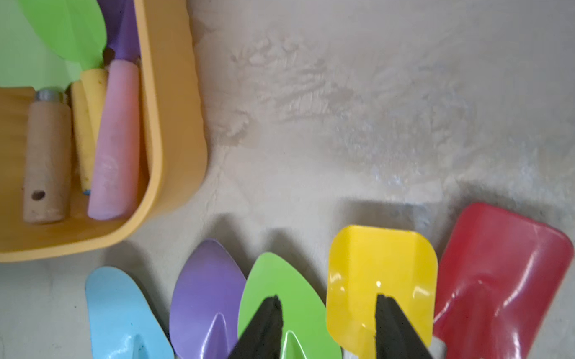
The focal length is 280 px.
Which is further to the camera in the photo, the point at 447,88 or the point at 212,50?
the point at 212,50

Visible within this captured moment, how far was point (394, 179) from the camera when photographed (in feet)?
0.63

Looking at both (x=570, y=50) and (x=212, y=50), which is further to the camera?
(x=212, y=50)

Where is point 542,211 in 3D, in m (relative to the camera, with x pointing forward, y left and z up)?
(0.165, -0.166, -0.020)

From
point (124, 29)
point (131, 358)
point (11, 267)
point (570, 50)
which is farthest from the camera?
point (11, 267)

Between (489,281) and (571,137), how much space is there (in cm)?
10.2

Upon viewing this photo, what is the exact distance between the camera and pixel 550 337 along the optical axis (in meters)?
0.17

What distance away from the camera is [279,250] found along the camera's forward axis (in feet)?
0.73

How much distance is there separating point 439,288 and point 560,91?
143 millimetres

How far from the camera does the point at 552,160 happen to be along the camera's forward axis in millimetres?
161

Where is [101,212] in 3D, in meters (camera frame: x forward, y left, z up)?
(0.200, 0.115, -0.018)

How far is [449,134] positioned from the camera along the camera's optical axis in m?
0.18

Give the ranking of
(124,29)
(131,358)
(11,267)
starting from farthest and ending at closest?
(11,267) > (131,358) > (124,29)

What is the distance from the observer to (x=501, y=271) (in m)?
0.16

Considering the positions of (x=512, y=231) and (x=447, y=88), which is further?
(x=447, y=88)

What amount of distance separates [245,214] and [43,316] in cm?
21.4

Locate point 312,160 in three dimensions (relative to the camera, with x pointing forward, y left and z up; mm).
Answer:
(210, -20, 14)

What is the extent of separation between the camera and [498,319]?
0.17 m

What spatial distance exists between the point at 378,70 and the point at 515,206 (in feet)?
0.42

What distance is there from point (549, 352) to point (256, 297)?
0.646 ft

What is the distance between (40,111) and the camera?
22.3cm

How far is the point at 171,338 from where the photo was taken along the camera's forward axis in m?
0.24

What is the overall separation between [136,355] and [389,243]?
8.71 inches
